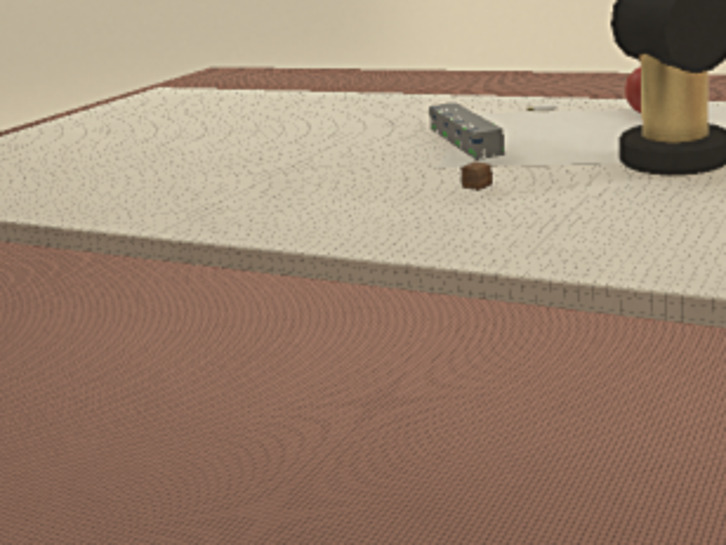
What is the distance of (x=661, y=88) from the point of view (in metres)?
1.135

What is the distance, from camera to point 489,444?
7.328 feet

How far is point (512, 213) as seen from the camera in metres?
1.084

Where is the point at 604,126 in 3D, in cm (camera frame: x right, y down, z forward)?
(35.7, -21.5, 139.2)

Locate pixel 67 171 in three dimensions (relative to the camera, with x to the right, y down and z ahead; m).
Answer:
(-0.427, -0.151, 1.469)

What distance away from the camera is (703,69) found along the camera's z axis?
3.615 feet

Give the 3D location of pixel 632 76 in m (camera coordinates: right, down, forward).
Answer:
(0.403, -0.292, 1.399)

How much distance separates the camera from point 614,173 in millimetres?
1180

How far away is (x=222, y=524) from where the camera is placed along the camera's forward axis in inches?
82.60

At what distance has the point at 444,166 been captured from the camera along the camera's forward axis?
4.215 ft

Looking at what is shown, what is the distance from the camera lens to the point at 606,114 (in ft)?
4.778

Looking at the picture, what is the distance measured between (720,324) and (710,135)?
41.5 cm

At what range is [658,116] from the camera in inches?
45.27
